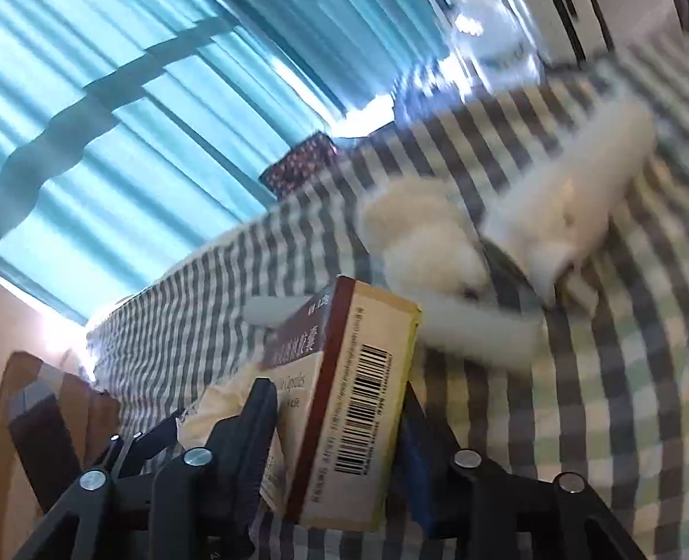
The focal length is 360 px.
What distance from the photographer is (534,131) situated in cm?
16.9

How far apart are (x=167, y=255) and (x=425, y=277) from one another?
99.7cm

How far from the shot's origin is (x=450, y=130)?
19.6 cm

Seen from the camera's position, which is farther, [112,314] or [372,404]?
[112,314]

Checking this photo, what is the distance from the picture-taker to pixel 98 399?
33.4 cm

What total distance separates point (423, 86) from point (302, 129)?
0.67 metres

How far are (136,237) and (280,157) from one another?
33.38 inches

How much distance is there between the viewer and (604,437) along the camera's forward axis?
8.6cm

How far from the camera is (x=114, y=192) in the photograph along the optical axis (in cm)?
85.6

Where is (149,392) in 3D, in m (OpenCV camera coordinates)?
(-0.187, 0.106, 0.298)

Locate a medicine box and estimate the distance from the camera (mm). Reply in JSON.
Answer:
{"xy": [350, 418], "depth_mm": 92}

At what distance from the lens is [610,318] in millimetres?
103

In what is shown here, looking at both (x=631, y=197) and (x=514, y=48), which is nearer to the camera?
(x=631, y=197)

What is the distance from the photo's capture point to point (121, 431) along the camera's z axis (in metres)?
0.31

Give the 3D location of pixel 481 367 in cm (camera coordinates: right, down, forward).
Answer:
(5.3, 3.4, 13.0)

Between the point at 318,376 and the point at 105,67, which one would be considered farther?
the point at 105,67

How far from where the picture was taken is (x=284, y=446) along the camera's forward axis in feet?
0.31

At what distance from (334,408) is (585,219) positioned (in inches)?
4.57
